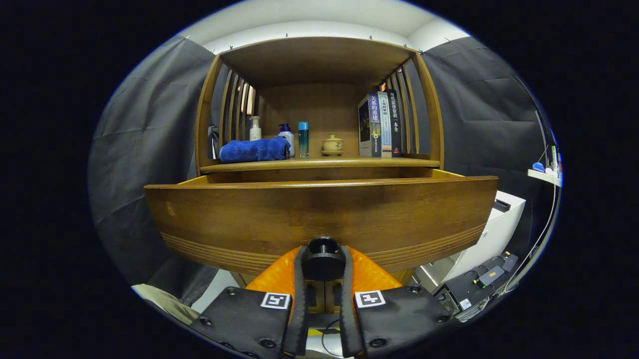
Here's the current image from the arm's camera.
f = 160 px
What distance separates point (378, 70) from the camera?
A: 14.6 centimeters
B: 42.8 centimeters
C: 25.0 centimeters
B
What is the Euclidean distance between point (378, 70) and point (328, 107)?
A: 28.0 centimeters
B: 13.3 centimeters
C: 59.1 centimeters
A
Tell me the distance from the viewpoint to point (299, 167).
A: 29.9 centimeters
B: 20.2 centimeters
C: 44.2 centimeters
A
